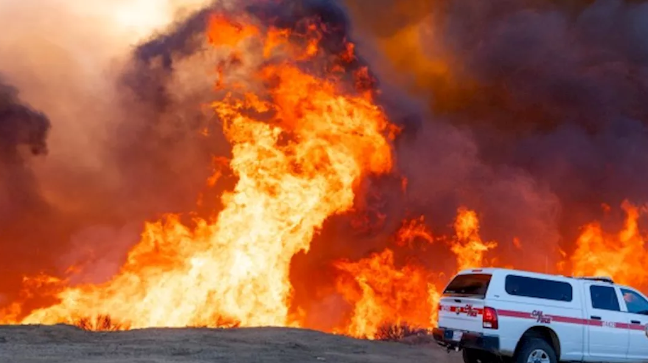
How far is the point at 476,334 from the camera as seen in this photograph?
12412 mm

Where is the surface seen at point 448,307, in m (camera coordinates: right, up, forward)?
(2.51, -2.53, 13.28)

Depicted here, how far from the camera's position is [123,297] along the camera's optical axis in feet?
68.5

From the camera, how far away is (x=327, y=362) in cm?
1464

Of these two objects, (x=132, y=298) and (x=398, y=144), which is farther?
(x=398, y=144)

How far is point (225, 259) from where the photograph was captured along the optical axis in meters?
21.3

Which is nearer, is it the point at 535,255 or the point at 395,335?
the point at 395,335

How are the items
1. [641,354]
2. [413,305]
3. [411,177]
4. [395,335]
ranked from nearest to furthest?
[641,354], [395,335], [413,305], [411,177]

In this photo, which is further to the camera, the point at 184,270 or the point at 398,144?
the point at 398,144

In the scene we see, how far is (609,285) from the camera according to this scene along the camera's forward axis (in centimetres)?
1388

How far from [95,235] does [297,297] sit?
25.9 ft

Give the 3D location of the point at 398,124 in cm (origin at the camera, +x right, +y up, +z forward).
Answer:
(303, 229, 2676)

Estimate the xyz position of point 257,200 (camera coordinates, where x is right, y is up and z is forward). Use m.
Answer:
(-2.19, -0.62, 21.80)

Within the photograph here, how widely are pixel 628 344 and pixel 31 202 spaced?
21.0 meters

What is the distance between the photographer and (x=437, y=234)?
93.4 feet

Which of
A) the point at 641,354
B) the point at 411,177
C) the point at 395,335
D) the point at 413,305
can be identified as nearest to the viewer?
the point at 641,354

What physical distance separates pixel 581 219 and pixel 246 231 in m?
20.4

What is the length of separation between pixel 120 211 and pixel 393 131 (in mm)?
11003

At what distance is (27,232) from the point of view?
24.7m

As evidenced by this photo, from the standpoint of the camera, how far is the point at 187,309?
2064cm

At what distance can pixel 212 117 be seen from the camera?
2454cm

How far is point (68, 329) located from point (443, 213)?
59.4ft

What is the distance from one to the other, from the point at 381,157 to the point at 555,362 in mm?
12917
